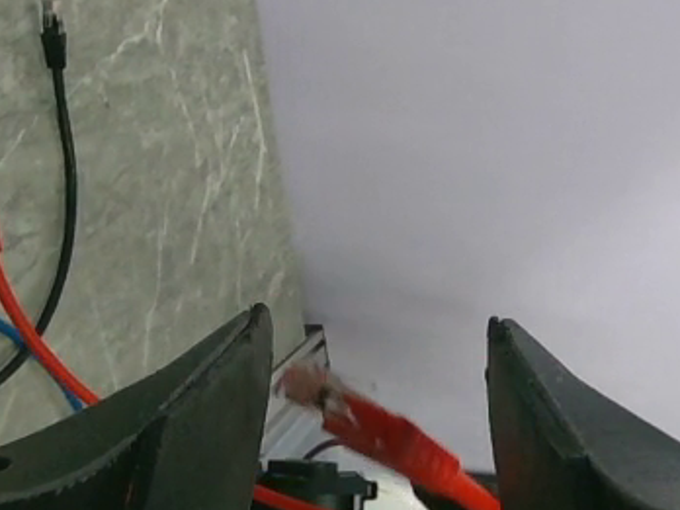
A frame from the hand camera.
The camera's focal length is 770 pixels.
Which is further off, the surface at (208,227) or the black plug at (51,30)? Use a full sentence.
Between the black plug at (51,30) and the surface at (208,227), the one that lies farther from the camera is the surface at (208,227).

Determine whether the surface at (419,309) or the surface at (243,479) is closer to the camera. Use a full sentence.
Between the surface at (419,309) and the surface at (243,479), the one that comes first in depth is the surface at (243,479).

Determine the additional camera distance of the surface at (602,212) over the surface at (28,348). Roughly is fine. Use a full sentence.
The difference in camera distance, the surface at (602,212) minus the surface at (28,348), is 260 millimeters.

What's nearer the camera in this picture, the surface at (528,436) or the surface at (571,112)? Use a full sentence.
The nearer to the camera, of the surface at (528,436) and the surface at (571,112), is the surface at (528,436).

